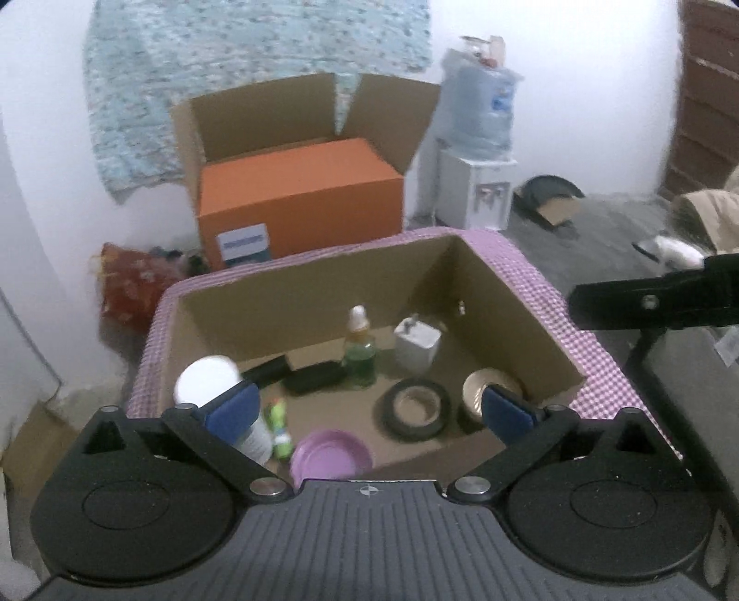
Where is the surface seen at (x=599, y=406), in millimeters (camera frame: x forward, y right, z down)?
(309, 252, 111)

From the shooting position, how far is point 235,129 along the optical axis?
0.83 metres

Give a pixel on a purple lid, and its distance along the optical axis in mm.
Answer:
(330,455), 285 mm

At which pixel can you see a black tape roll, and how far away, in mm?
(417, 408), 326 mm

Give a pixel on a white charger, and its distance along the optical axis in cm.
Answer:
(415, 345), 33.2 cm

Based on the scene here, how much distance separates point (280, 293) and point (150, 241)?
1.26m

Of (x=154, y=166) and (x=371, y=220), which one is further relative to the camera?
(x=154, y=166)

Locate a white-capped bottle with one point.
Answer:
(207, 379)

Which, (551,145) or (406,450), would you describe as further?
(551,145)

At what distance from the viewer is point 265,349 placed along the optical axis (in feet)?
1.24

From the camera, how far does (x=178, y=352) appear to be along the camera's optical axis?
10.61 inches

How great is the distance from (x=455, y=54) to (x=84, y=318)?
1655 mm

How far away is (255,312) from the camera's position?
0.35 m

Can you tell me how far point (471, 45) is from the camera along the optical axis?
3.530 ft

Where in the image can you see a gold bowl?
[475, 388]

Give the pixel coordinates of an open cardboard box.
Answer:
[296,320]

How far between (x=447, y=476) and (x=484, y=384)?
94 millimetres

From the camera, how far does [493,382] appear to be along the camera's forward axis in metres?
0.29

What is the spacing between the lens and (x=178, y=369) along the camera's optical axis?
25.6 cm

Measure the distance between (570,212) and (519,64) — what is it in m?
0.79

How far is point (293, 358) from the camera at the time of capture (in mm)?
382

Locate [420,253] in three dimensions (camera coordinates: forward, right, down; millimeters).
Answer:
(364, 53, -55)

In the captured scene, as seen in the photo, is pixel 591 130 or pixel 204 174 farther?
pixel 591 130
